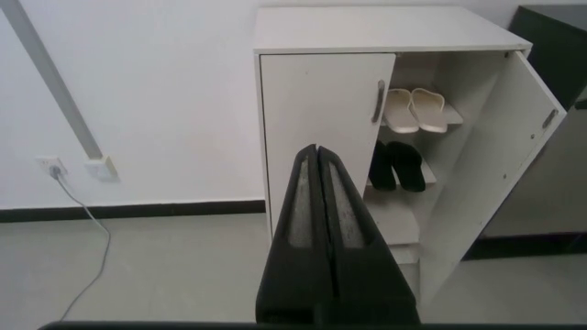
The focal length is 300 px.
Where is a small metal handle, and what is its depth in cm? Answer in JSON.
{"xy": [382, 82], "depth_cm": 52.4}
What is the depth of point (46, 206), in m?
1.051
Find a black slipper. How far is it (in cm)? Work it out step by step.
Position in the image: (402, 152)
Endpoints: (396, 171), (421, 160)
Apparent span = √((421 − 396)² + (171 − 160)²) = 27 px
Physical span ≈ 7.8 cm
Depth = focal length × physical span / apparent span = 300 × 7.8 / 27 = 86.7 cm
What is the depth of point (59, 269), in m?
0.963
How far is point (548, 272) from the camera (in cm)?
98.0
